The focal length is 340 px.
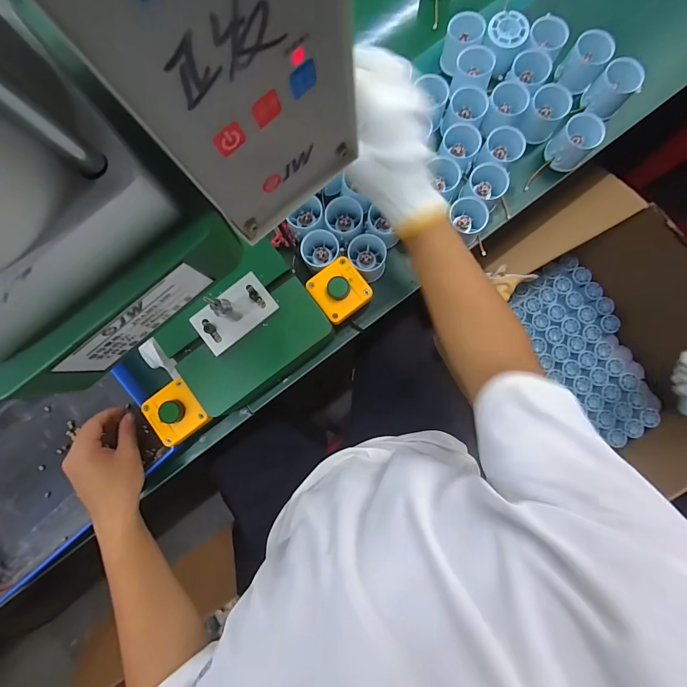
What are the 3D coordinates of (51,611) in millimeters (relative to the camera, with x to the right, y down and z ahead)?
(-1036, 952, 1223)

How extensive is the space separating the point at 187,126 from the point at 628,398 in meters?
1.335

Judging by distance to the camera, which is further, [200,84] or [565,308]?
[565,308]

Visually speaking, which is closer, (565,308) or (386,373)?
(386,373)

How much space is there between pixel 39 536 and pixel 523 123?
2.985ft

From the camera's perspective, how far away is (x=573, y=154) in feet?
1.600

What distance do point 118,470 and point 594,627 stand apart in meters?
0.475

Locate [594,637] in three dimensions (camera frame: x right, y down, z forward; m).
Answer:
(0.111, 0.130, 0.152)

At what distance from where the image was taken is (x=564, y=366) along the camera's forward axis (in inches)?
42.31

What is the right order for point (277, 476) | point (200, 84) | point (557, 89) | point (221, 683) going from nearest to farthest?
point (200, 84) → point (221, 683) → point (557, 89) → point (277, 476)

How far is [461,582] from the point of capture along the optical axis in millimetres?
204

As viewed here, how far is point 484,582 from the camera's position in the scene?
0.643ft

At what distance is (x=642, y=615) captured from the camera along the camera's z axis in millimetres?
149

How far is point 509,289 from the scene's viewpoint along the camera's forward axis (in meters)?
0.798

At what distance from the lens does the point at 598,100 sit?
0.506 metres

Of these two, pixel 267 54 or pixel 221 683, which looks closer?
pixel 267 54

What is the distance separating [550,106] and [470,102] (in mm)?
114

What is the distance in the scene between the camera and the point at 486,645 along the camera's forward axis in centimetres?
17.1

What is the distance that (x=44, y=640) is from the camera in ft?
4.014

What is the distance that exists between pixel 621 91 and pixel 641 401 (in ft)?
3.077

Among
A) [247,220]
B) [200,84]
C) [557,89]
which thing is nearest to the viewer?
[200,84]

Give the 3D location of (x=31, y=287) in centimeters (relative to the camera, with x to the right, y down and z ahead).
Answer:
(-11.8, -2.1, 13.0)

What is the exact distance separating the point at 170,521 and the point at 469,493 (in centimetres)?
128.8
